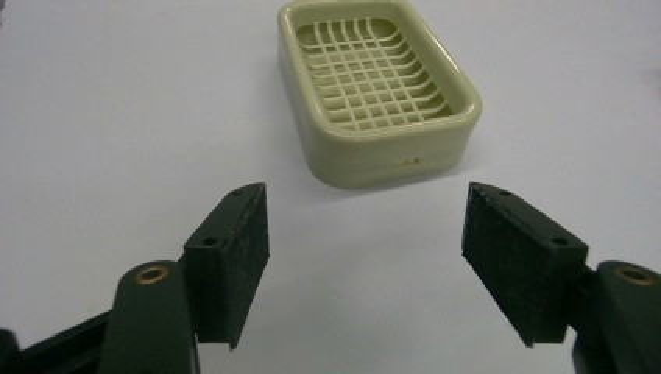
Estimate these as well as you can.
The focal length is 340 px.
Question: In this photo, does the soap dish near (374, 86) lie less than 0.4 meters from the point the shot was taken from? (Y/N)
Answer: Y

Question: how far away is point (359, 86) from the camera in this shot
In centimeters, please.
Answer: Around 19.0 centimeters.

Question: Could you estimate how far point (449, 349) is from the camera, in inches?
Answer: Looks like 5.1 inches.

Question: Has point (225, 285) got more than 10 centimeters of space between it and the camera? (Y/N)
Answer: N

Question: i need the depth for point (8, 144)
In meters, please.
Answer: 0.175 meters or so.

